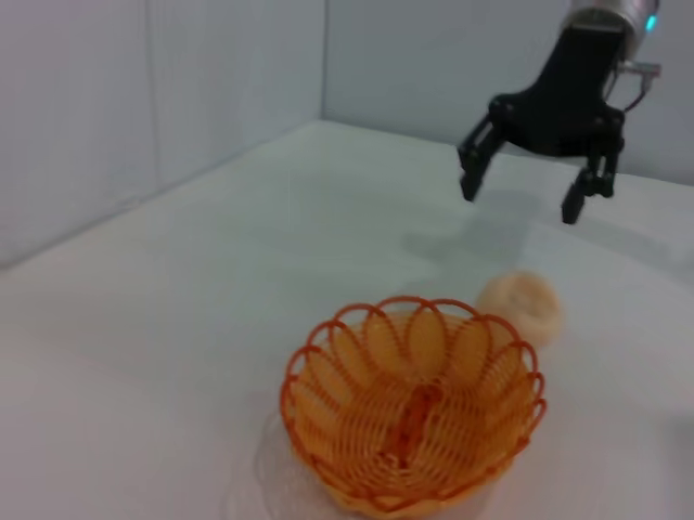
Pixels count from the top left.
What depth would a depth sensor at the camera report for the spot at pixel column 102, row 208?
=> The spot at pixel column 102, row 208 lies at roughly 60.9 centimeters from the camera.
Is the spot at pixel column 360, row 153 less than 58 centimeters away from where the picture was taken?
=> No.
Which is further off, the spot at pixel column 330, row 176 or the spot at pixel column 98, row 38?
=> Between the spot at pixel column 98, row 38 and the spot at pixel column 330, row 176, the one that lies farther from the camera is the spot at pixel column 330, row 176.
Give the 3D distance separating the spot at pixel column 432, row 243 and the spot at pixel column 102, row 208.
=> The straight-line distance between the spot at pixel column 432, row 243 and the spot at pixel column 102, row 208 is 30.9 centimeters.
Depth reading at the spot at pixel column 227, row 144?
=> Along the camera's viewing axis, the spot at pixel column 227, row 144 is 77.8 centimeters out.
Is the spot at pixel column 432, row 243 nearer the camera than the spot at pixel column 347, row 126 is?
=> Yes.
